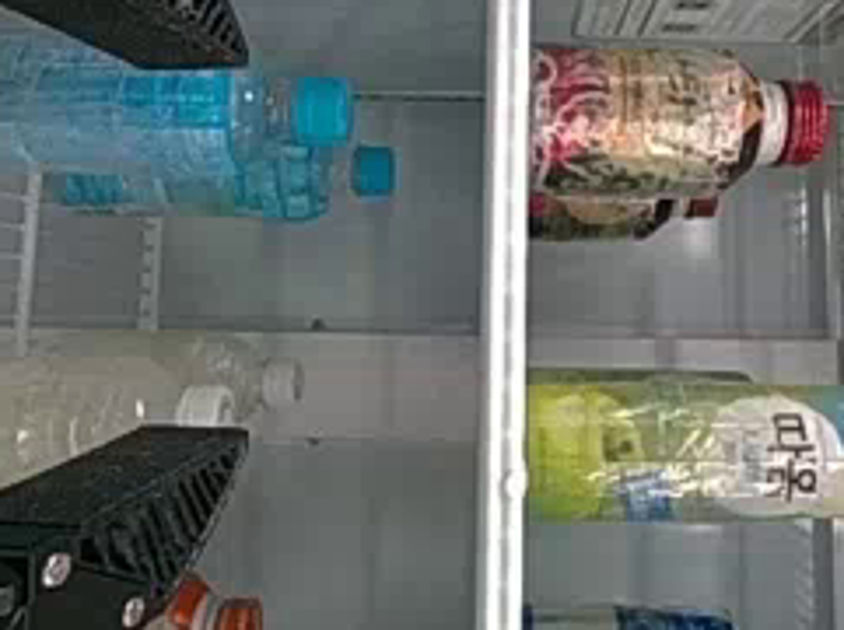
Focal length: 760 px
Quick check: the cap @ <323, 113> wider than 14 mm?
yes
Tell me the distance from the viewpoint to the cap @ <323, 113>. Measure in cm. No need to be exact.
About 33 cm from the camera.
